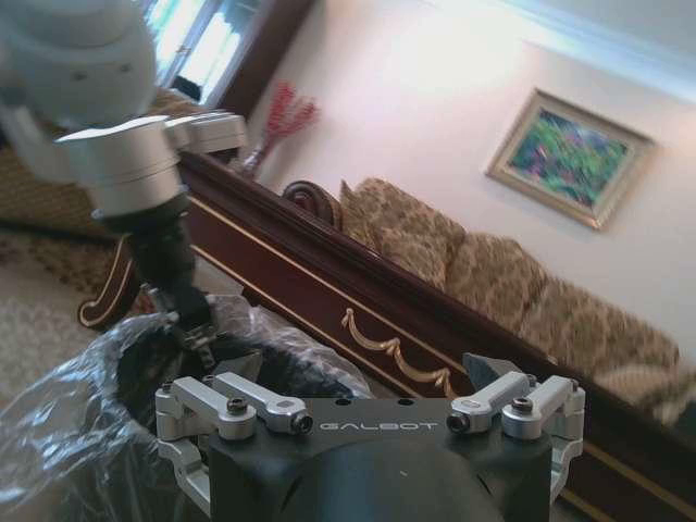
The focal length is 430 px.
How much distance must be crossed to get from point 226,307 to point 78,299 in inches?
37.77

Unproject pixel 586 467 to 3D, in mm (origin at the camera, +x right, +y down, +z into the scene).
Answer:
(429, 358, 744)

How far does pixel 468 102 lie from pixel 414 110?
1.188 feet

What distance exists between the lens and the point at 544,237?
2724 millimetres

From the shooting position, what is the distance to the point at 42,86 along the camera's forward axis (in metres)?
0.25

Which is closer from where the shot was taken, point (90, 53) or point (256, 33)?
point (90, 53)

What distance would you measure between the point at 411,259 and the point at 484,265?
492mm

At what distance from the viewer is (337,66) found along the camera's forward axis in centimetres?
316.2

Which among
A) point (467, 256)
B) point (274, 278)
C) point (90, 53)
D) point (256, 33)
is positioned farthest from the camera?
point (256, 33)

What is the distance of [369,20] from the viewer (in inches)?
123.30

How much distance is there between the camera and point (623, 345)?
2.26m

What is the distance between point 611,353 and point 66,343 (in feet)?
8.03

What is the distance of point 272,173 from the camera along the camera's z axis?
3214 millimetres

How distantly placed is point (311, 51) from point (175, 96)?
5.719 ft

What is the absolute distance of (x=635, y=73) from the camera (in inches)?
104.99

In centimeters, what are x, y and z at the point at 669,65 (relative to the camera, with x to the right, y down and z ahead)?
(201.9, -122.9, 262.3)

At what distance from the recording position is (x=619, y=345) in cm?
226.0

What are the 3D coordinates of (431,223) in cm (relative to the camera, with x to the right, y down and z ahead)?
(53.7, -24.8, 260.7)

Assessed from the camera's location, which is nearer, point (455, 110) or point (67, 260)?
point (67, 260)

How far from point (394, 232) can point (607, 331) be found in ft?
4.18

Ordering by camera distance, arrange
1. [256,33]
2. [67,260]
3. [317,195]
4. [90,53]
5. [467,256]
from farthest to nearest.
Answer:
[256,33]
[467,256]
[317,195]
[67,260]
[90,53]

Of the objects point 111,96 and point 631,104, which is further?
point 631,104

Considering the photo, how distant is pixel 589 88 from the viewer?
2725 mm
